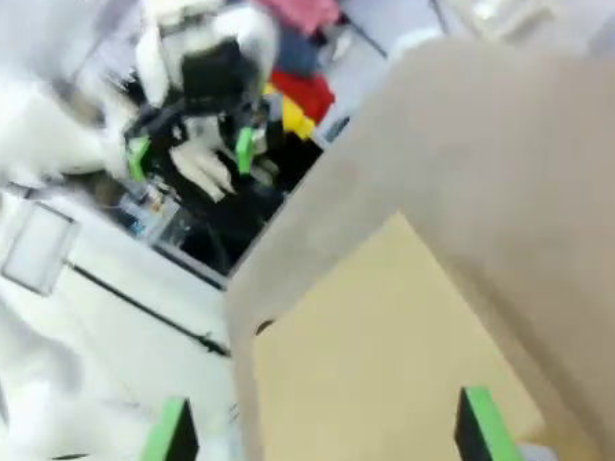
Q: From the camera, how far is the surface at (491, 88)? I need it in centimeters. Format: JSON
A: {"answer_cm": 55.3}
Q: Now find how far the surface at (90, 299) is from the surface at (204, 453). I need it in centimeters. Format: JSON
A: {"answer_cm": 44.9}
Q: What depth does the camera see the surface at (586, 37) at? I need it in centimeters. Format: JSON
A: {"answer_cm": 188.6}
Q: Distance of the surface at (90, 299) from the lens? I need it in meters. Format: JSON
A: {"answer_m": 1.037}
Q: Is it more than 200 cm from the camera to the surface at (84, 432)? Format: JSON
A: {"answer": false}
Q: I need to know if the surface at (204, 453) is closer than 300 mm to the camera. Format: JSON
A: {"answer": false}
